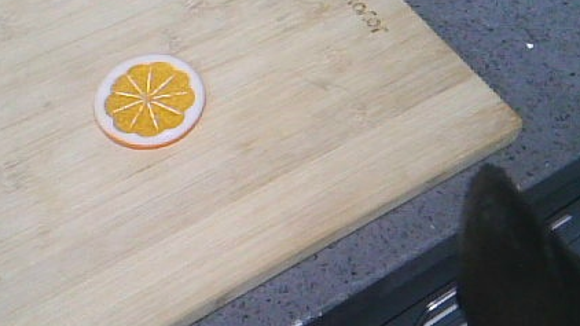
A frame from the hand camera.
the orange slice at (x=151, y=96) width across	56 millimetres
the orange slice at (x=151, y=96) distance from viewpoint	351 millimetres
